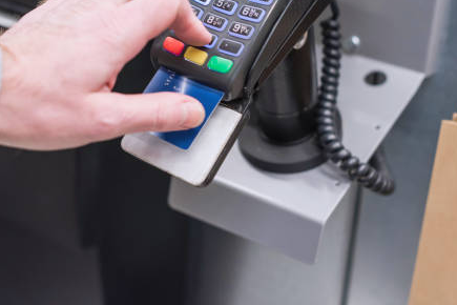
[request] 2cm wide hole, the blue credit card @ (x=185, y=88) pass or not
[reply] No.
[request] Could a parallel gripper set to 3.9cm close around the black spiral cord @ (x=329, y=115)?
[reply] Yes.
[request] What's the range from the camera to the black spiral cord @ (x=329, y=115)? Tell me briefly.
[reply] 90.8cm or so.
